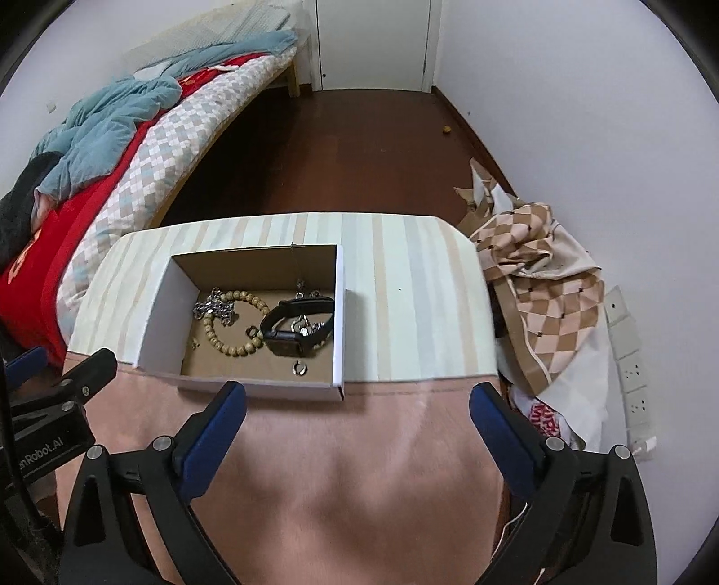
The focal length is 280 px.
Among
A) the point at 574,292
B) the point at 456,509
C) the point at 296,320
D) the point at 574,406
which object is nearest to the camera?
the point at 456,509

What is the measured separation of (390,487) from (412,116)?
72.33 inches

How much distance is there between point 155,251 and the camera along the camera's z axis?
325 millimetres

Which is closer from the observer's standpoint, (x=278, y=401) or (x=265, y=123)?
(x=278, y=401)

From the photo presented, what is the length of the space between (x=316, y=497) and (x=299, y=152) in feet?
4.500

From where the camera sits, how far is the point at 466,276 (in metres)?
0.292

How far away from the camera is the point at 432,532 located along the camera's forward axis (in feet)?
0.579

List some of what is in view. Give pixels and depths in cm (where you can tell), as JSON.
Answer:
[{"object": "open cardboard box", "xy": [166, 306], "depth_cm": 22.4}, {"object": "black watch", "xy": [296, 324]}, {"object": "wooden bead bracelet", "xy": [233, 328]}, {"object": "silver chain", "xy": [215, 308]}]

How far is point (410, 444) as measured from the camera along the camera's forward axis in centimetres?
21.8

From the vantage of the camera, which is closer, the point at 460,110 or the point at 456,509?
the point at 456,509

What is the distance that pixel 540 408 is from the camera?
0.491 meters

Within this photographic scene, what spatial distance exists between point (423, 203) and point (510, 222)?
492 mm

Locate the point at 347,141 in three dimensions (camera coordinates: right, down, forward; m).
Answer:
(-0.056, -0.826, 1.233)

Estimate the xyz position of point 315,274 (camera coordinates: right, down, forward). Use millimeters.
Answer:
(-42, -29, 266)

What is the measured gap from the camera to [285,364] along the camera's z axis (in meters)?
0.252

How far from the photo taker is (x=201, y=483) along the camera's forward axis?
6.4 cm

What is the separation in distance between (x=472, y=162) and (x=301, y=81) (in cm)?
173.8

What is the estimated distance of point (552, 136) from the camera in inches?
24.55
